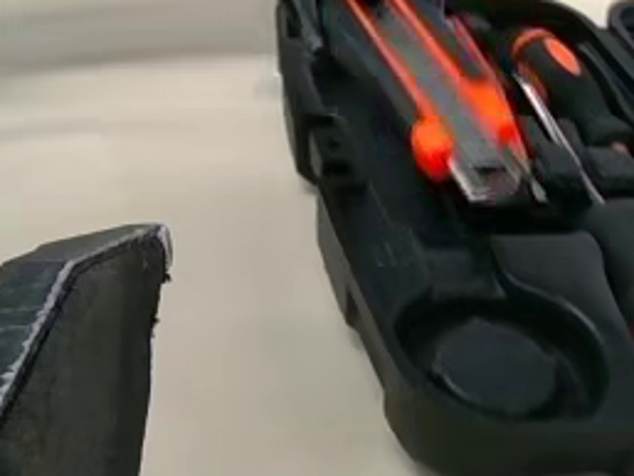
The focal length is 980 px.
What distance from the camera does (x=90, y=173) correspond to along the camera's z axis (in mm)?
337

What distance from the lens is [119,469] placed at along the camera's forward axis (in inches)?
3.34

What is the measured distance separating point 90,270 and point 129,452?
0.018 metres

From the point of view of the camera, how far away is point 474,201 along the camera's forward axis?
0.983 feet

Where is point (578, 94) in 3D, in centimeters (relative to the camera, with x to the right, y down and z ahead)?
(10.2, -5.6, 37.2)

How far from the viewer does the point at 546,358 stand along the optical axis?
26.4cm

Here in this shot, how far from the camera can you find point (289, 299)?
0.984 feet

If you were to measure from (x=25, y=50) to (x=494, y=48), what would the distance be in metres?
0.190

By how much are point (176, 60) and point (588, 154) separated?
0.173 meters

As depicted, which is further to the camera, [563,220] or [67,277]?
[563,220]

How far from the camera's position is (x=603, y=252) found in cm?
30.1

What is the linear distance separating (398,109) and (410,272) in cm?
6.3

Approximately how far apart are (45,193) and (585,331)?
178 mm

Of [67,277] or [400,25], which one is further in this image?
[400,25]

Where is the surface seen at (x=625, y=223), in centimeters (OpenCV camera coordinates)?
(9.9, -0.5, 30.5)

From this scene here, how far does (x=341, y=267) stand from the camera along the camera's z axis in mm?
287

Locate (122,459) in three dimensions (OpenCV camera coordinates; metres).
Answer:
(-0.016, 0.019, 0.085)

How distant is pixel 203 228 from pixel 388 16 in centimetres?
9.7

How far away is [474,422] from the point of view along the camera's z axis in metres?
0.235

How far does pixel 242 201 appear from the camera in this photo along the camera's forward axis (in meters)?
0.336
